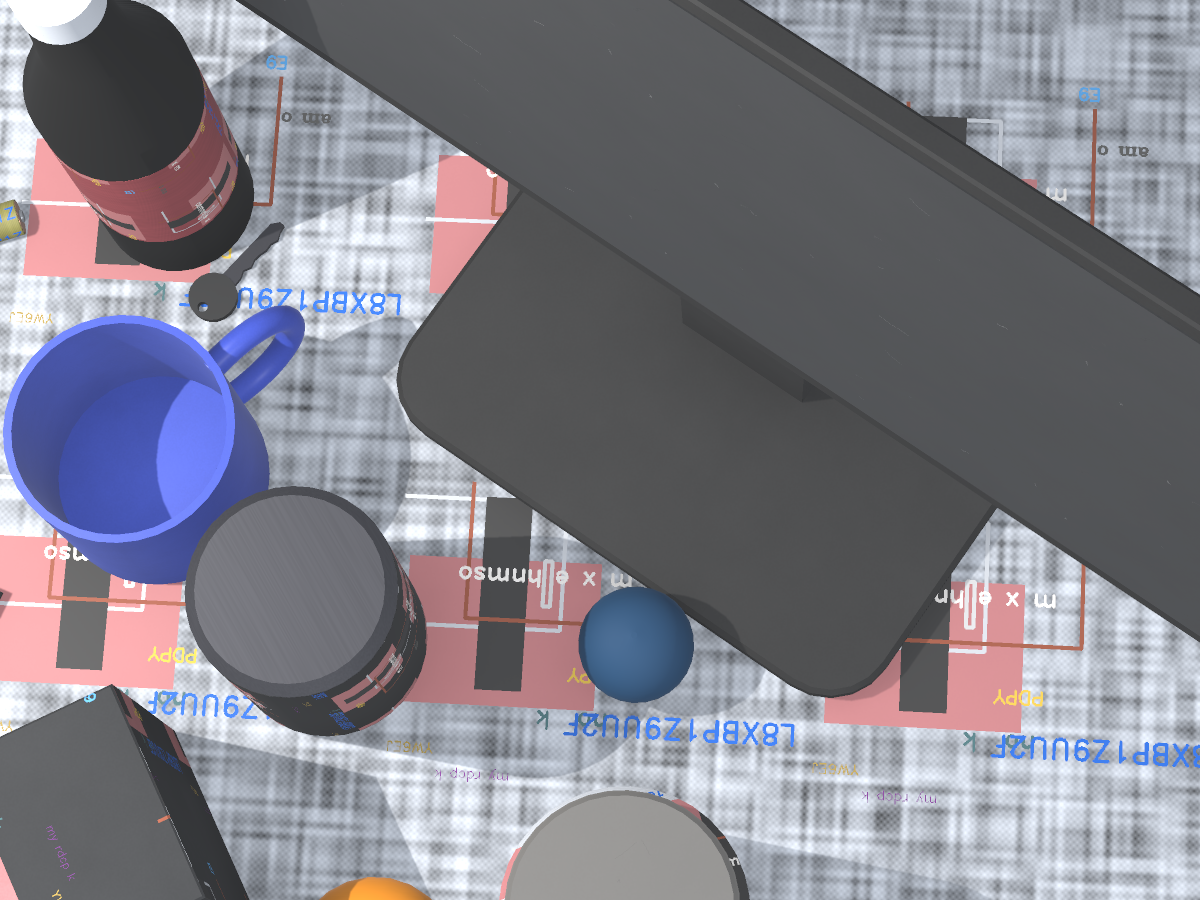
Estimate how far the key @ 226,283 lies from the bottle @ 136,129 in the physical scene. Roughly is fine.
15 centimetres.

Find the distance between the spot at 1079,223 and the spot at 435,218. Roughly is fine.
47 centimetres.

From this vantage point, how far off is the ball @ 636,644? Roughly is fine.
114 centimetres.

